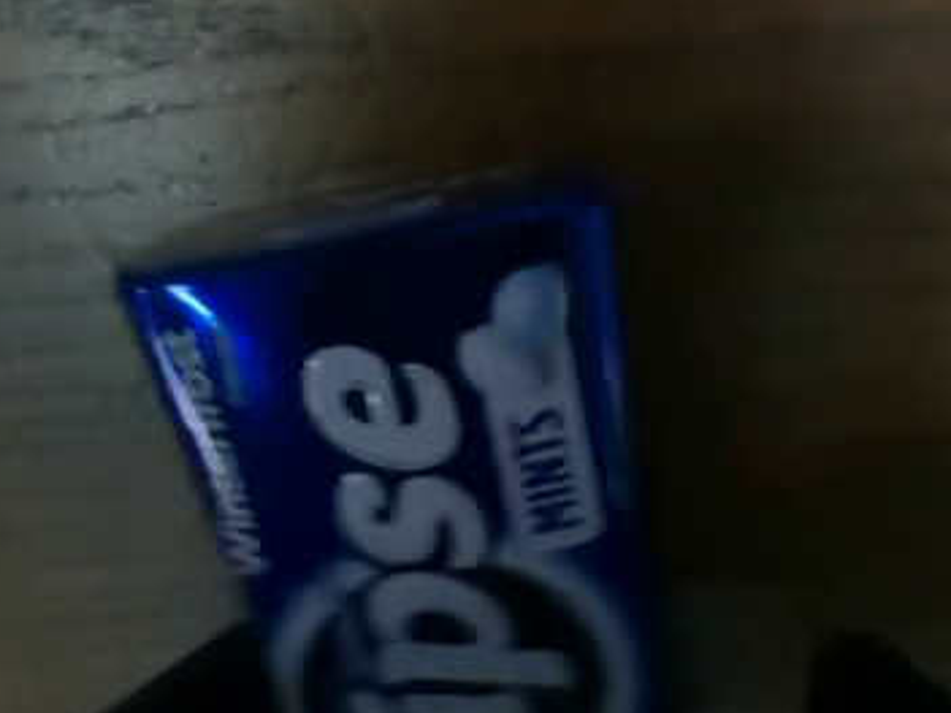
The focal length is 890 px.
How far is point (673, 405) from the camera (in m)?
0.094
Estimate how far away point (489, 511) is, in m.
0.073
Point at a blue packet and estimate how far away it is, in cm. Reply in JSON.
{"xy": [386, 356], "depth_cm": 6.8}
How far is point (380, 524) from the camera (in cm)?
7.3
